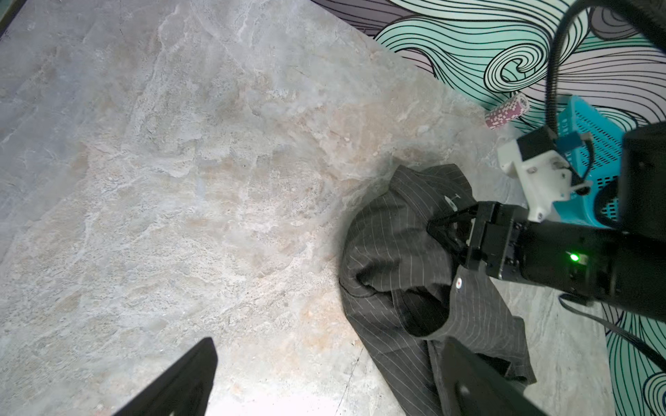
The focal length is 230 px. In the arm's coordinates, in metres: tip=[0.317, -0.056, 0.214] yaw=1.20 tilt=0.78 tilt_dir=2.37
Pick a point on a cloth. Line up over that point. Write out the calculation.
Cloth: pixel (406, 309)
Where the gripper would land: (263, 300)
Offset right in the picture ≈ 0.183 m
Offset up in the picture ≈ -0.016 m
Picture right, in the arm's axes = (cos(yaw), sin(yaw)) = (cos(1.20), sin(1.20)) = (0.362, 0.932)
Picture up, in the arm's axes = (-sin(yaw), cos(yaw)) = (-0.932, 0.362)
Move = offset right × picture right + offset up × picture up = 0.183 × (0.362, 0.932) + (-0.016) × (-0.932, 0.362) = (0.081, 0.165) m
Target = tip + move = (0.317, -0.056) + (0.081, 0.165) = (0.398, 0.109) m
Length of the move = √(0.081² + 0.165²) = 0.184 m
Lined up to begin with (within 0.02 m)? 0.184 ≥ 0.02, so no
